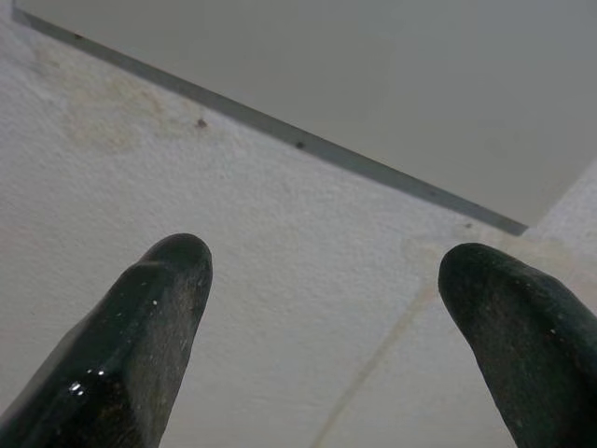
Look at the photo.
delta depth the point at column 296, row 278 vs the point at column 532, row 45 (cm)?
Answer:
7.9 cm more distance.
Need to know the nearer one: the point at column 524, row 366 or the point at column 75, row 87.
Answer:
The closer one is the point at column 524, row 366.
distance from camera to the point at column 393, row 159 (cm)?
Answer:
It's about 20.4 cm away.
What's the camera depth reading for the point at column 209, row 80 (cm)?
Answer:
Close to 17.8 cm.
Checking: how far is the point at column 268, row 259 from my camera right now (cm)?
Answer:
The camera is 24.2 cm from the point at column 268, row 259.
